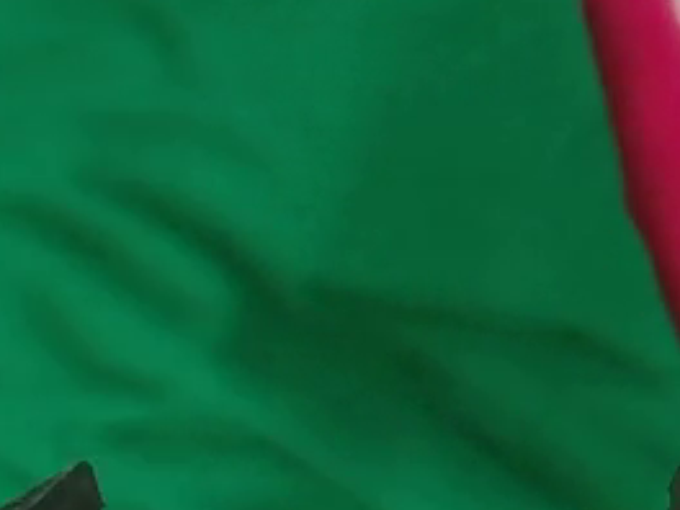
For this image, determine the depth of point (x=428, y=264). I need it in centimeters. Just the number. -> 20.4
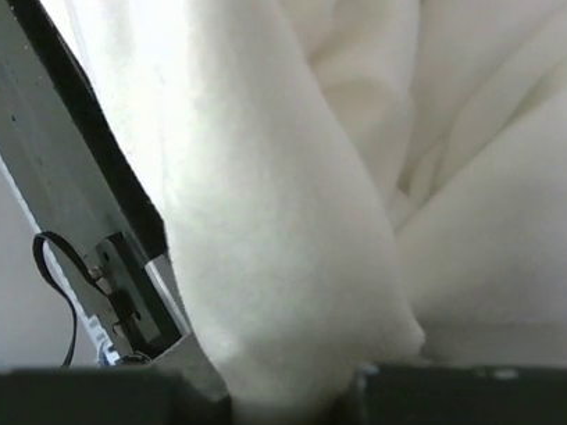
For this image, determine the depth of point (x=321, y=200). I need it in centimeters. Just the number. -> 8.0
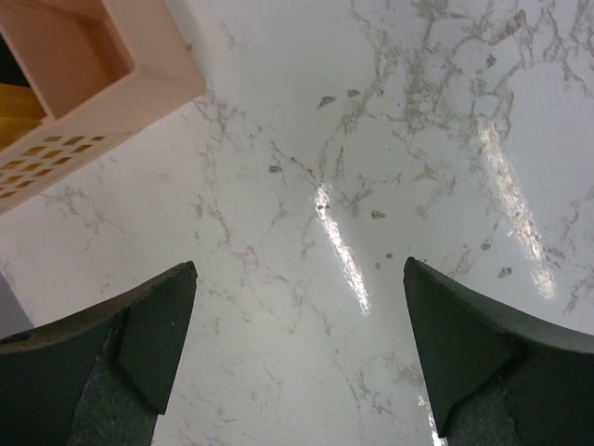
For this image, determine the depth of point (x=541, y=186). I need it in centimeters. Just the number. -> 25.3
